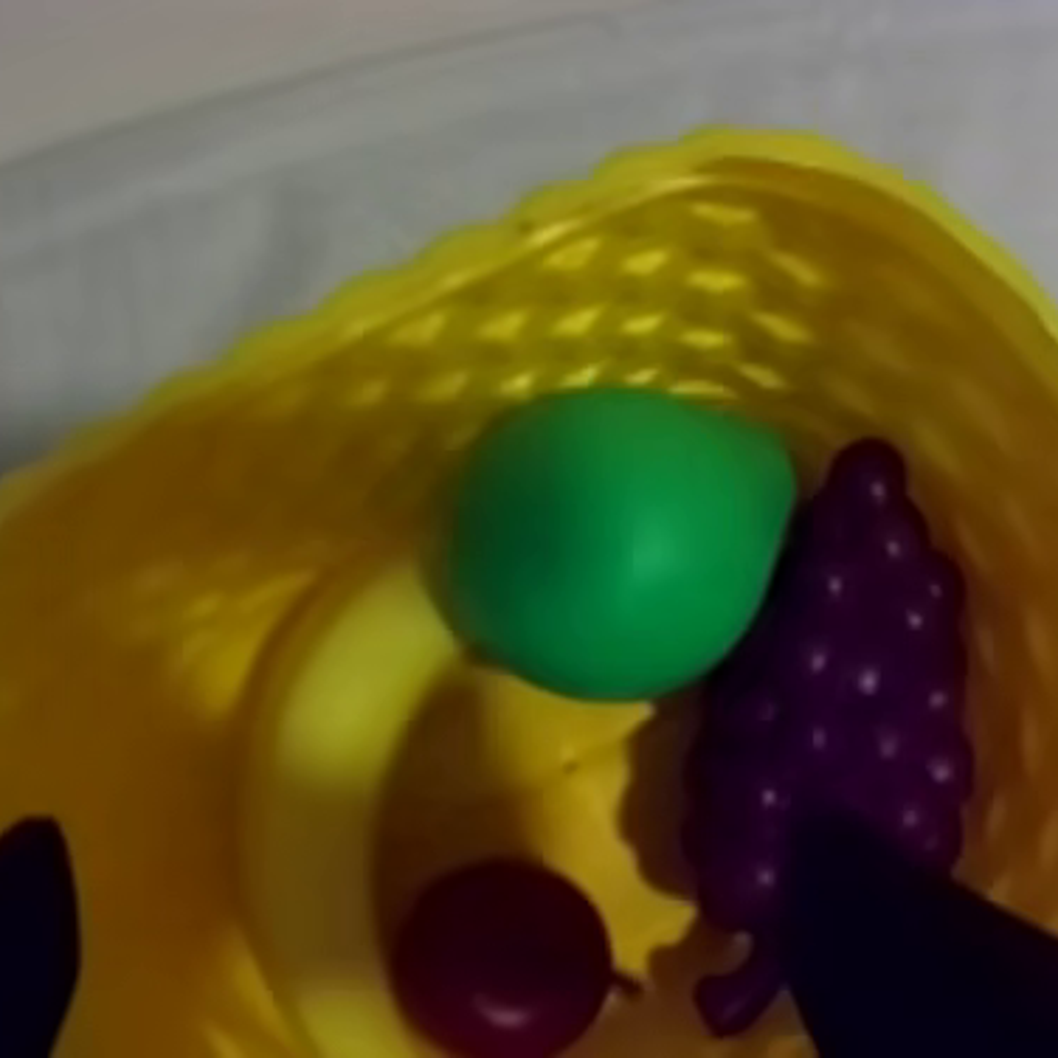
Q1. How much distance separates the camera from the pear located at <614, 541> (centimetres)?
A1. 20.6cm.

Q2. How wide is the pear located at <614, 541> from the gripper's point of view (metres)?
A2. 0.069m.

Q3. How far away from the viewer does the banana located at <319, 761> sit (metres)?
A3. 0.242m.

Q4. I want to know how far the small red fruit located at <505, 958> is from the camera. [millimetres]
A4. 226mm.

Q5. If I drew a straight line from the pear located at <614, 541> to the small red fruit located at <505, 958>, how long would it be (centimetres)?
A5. 9.5cm.

